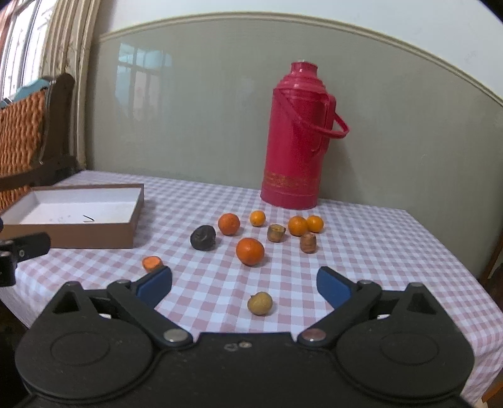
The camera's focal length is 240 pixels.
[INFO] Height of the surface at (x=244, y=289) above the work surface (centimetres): 0
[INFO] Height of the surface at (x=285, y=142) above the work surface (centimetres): 16
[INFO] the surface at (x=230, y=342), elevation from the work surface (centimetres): 15
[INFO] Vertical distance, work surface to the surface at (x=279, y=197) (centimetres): 2
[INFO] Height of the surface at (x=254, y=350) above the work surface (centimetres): 15
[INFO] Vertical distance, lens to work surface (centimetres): 20
